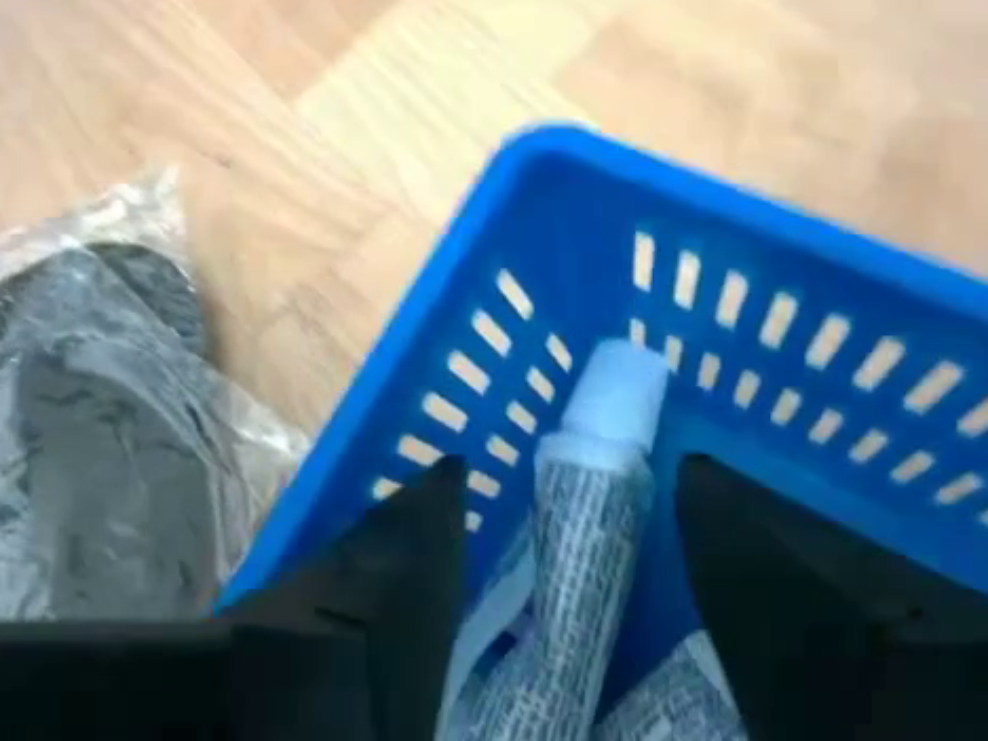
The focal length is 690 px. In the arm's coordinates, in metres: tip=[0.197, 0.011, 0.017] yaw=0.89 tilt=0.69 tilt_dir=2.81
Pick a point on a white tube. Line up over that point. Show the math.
White tube: at (590, 507)
Going straight down, the gripper lands at: (568, 482)
Gap right in the picture ≈ 0.003 m
Gap up in the picture ≈ -0.004 m
Picture right, in the arm's axes = (cos(yaw), sin(yaw)) = (cos(0.89), sin(0.89)) = (0.629, 0.777)
Picture up, in the arm's axes = (-sin(yaw), cos(yaw)) = (-0.777, 0.629)
Move = gap right · picture right + gap up · picture up = 0.003 · (0.629, 0.777) + (-0.004) · (-0.777, 0.629) = (0.005, 0.000) m
New position = tip + move = (0.197, 0.011) + (0.005, 0.000) = (0.202, 0.011) m
Distance to move = √(0.005² + 0.000²) = 0.005 m
Lined up before moving (within 0.02 m)? 0.005 < 0.02, so yes
